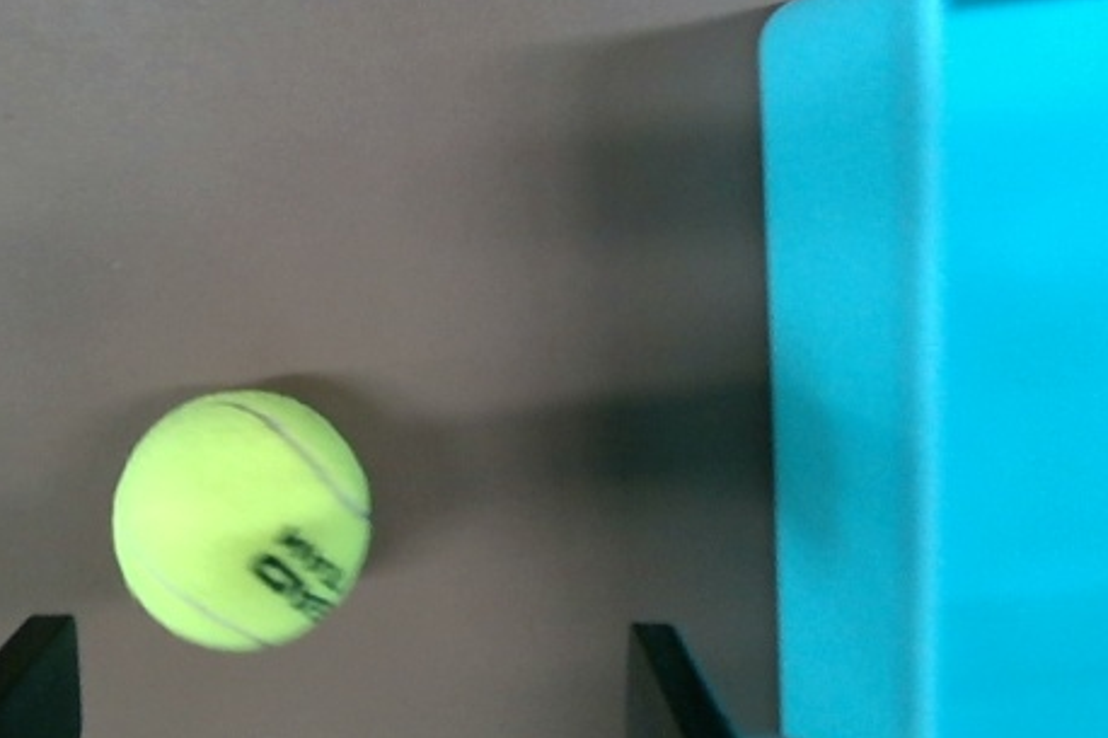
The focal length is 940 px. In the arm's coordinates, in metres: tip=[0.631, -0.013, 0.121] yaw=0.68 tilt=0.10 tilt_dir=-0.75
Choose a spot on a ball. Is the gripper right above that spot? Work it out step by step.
Ball: at (243, 519)
Going straight down, the gripper lands at: (372, 469)
Offset right in the image ≈ -0.028 m
Offset up in the image ≈ 0.000 m
Image right, in the arm's axes = (cos(yaw), sin(yaw)) = (cos(0.68), sin(0.68)) = (0.778, 0.629)
Image up, in the arm's axes = (-sin(yaw), cos(yaw)) = (-0.629, 0.778)
Move = offset right × image right + offset up × image up = -0.028 × (0.778, 0.629) + 0.000 × (-0.629, 0.778) = (-0.022, -0.018) m
Target = tip + move = (0.631, -0.013) + (-0.022, -0.018) = (0.609, -0.031) m
Length of the move = √((-0.022)² + (-0.018)²) = 0.028 m
Lined up (within 0.02 m)? 0.028 ≥ 0.02, so no
